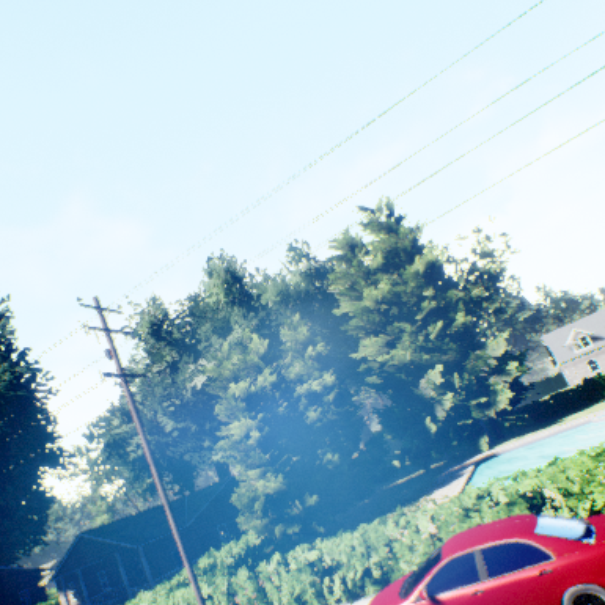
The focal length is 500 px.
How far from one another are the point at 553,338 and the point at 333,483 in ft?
172

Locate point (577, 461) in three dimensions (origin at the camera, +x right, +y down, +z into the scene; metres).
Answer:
(6.36, 3.81, 12.10)

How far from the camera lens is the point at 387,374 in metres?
46.5

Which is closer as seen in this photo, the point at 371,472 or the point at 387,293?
the point at 371,472

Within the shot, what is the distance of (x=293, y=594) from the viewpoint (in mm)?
13673

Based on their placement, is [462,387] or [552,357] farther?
[552,357]

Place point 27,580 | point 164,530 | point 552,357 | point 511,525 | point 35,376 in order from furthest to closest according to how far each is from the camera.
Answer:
point 552,357 > point 27,580 > point 35,376 > point 164,530 > point 511,525

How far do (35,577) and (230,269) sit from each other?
37.9 m

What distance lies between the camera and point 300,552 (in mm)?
13974

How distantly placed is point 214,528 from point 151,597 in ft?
64.1

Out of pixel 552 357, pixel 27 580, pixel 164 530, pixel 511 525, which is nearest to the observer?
pixel 511 525

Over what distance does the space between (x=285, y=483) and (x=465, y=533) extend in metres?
18.4

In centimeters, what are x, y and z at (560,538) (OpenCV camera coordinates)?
(410, 383, 809)

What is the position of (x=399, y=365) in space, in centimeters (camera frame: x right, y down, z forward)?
(840, 590, 4525)

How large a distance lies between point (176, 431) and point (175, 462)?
303 cm

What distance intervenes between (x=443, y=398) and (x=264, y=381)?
58.8 ft

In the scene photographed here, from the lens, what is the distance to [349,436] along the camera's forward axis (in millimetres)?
38840

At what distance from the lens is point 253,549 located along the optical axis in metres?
25.7

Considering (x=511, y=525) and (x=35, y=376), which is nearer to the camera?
(x=511, y=525)

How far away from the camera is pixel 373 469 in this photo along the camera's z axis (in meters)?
38.9

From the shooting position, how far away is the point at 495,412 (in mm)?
43300

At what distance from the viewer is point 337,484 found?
30.4 metres

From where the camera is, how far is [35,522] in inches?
1002
